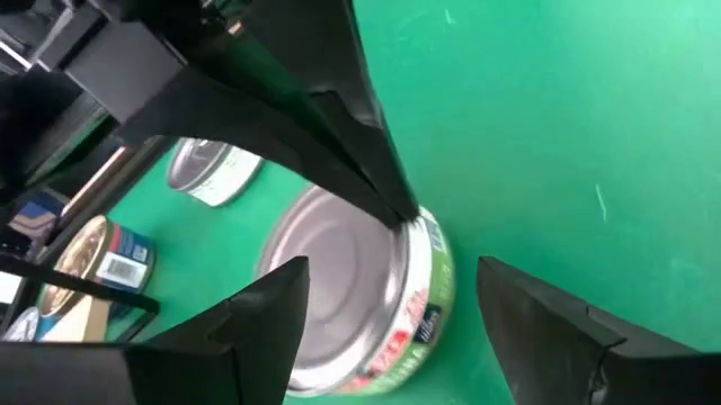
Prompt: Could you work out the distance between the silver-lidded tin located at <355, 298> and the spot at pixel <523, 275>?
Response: 5.6 centimetres.

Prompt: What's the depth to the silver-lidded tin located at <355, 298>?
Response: 12.3 centimetres.

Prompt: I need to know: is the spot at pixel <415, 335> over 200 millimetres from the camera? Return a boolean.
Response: False

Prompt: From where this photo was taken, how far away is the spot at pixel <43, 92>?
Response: 9.1 centimetres.

